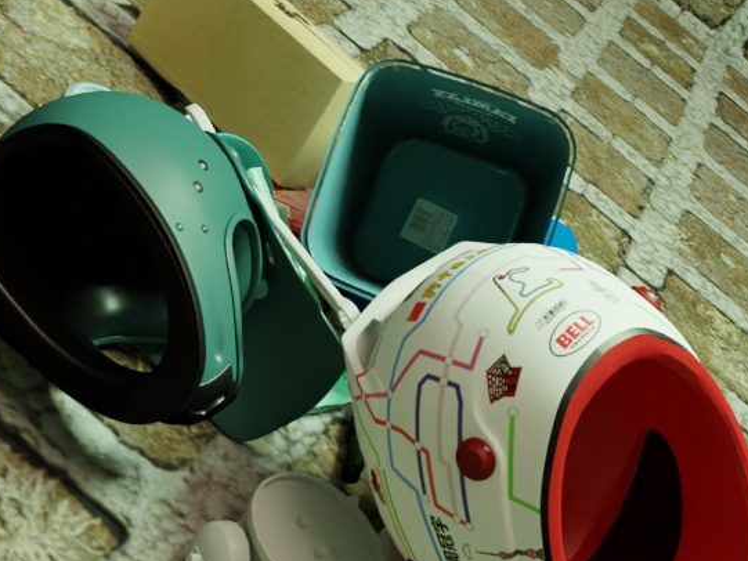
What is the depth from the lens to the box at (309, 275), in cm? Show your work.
Edges: (260, 168), (328, 411)
Actual size parallel to the image plane ≈ 20.5 cm
Apparent size = √((328 - 260)² + (411 - 168)²) = 252 px
Focal length ≈ 1270 px
Depth = focal length × actual size / apparent size = 1270 × 20.5 / 252 = 103.3 cm
